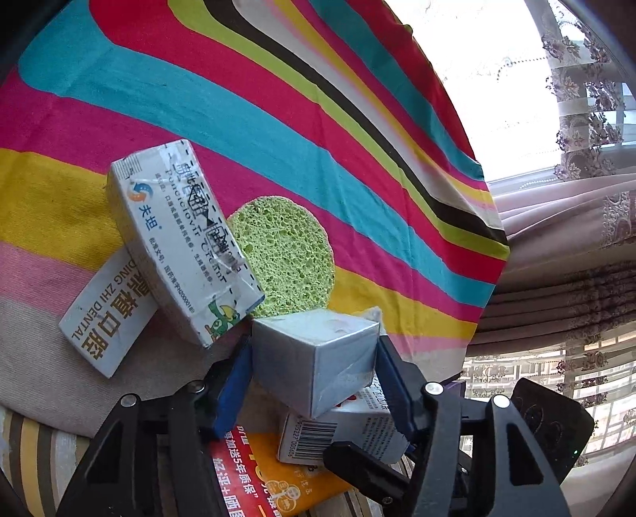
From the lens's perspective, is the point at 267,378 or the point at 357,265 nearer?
the point at 267,378

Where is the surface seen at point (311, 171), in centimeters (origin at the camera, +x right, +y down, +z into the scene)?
(-0.2, -8.5, 18.8)

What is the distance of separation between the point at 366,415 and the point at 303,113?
240mm

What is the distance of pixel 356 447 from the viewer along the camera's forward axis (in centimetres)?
8.9

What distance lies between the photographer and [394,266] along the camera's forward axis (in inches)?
10.48

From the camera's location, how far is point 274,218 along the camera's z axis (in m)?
0.14

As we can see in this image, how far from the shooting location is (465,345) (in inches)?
20.56

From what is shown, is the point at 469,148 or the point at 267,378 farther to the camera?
the point at 469,148

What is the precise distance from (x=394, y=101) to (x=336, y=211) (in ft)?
1.32

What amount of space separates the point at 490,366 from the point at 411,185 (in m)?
1.15

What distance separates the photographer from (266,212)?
13.2 cm

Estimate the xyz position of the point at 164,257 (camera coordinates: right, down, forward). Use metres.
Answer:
(-0.047, -0.006, 0.067)

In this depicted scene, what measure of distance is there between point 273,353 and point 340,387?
30mm

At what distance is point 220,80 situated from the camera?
0.13 m

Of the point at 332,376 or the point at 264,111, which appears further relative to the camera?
the point at 264,111

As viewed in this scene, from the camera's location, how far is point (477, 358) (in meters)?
1.05

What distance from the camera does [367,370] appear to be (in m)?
0.10

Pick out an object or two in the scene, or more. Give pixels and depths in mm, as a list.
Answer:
- striped cloth [239,100]: 144 mm
- grey box [314,366]: 80 mm
- green sponge [282,259]: 135 mm
